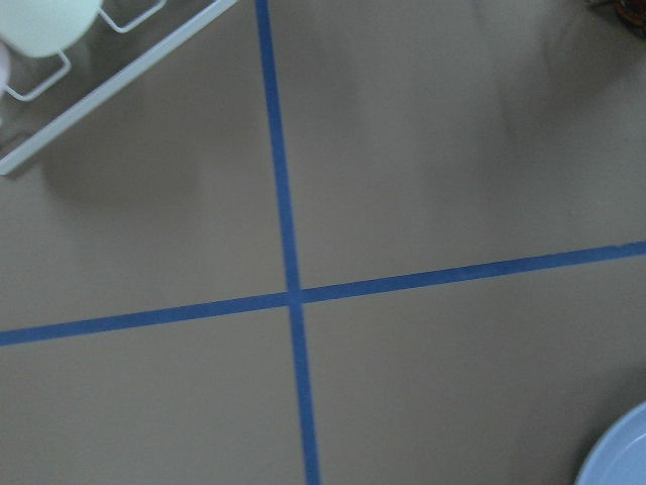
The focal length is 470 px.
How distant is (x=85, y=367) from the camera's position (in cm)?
32.3

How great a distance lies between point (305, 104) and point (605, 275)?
0.248 meters

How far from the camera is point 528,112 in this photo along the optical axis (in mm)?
348

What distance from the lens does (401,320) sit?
328 mm

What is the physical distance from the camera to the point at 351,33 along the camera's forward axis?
35.7cm

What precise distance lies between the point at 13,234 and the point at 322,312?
228 millimetres

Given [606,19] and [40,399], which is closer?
[40,399]

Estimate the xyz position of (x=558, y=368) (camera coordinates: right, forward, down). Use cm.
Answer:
(16.3, 32.4, 8.5)

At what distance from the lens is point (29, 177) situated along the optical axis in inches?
13.42

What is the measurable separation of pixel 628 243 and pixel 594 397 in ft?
0.368

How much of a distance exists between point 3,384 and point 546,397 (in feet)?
1.226

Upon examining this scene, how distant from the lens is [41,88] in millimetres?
346

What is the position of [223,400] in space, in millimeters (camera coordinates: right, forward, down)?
(-68, 321, 106)

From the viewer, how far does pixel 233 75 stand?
0.352m

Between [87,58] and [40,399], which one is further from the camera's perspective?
[87,58]

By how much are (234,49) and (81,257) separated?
0.190m

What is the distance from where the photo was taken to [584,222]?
33.7 cm

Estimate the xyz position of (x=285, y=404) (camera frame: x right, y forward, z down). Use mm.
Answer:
(-26, 321, 109)

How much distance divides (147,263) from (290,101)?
156 mm

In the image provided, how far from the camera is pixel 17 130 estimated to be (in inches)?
13.56
